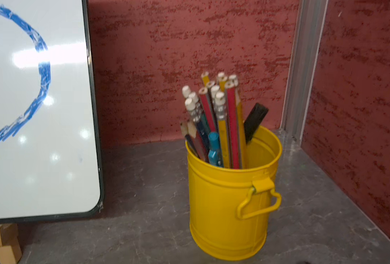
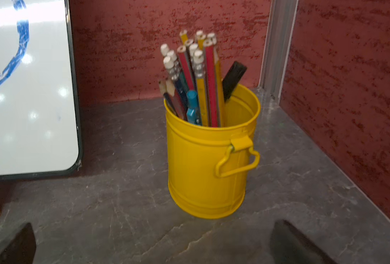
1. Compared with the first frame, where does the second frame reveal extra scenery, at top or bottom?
bottom
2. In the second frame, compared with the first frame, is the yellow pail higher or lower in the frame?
higher
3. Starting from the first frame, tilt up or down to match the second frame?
down
